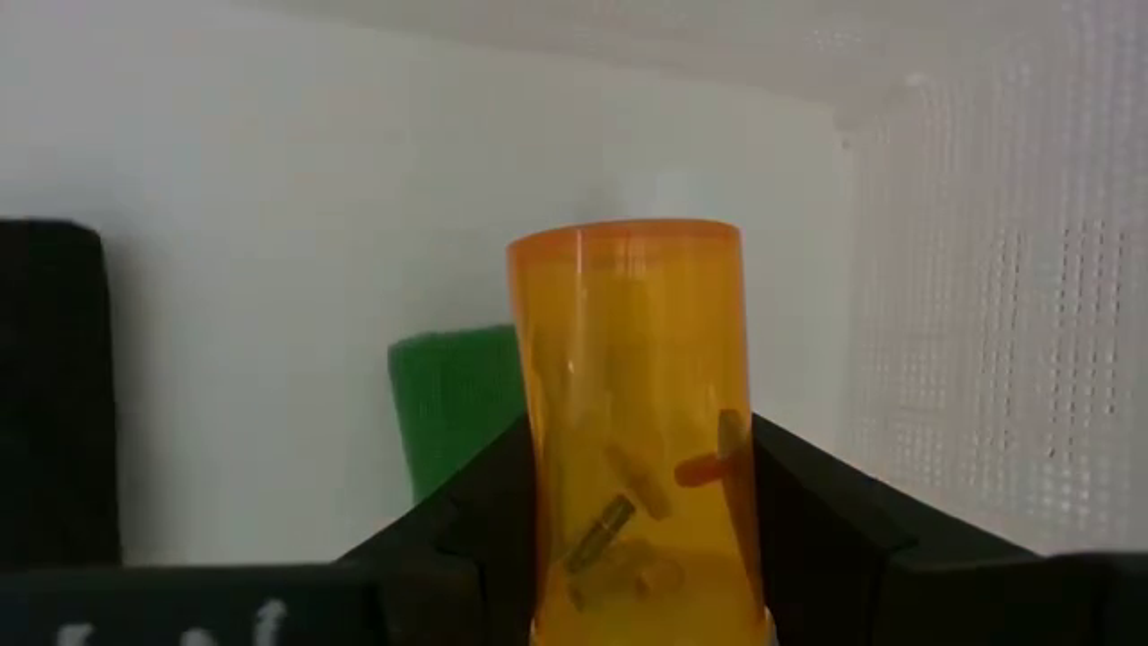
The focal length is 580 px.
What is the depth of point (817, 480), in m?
0.07
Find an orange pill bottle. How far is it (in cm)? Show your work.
Position in the image: (632, 422)
Edges: (533, 441), (748, 429)
Size in pixels = √((748 − 533)² + (441 − 429)²) = 215 px
True size ≈ 3.2 cm
Distance from the camera = focal length × true size ÷ size in pixels = 580 × 3.2 ÷ 215 = 8.6 cm
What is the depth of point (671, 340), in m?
0.08
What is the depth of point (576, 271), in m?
0.08
